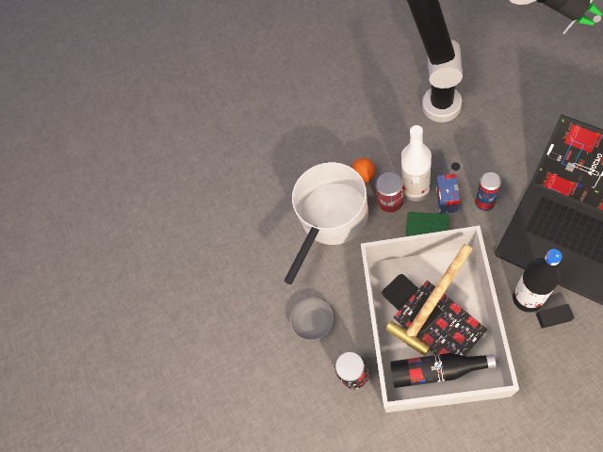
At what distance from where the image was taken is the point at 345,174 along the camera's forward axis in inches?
62.41

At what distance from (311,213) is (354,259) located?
0.622 ft

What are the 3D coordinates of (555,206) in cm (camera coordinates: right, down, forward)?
(68.0, -5.2, 149.0)

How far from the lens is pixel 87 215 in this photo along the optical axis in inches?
69.41

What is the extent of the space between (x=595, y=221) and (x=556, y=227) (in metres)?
0.102

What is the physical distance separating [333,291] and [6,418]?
930 mm

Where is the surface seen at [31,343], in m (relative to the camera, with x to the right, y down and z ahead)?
(-0.751, 0.327, 1.621)

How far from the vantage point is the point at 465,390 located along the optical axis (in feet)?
4.447

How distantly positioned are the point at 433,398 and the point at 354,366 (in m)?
0.190

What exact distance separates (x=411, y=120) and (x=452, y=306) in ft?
2.023

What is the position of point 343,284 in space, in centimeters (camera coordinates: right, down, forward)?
(11.3, 15.9, 152.3)

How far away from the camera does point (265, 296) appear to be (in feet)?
5.089

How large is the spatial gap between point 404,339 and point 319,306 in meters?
0.265

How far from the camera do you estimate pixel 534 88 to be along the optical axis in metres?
1.661

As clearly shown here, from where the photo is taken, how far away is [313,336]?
4.821ft

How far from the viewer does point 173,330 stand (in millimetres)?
1559

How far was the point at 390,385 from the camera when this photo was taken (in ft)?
4.569

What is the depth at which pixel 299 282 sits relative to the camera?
1.550 m
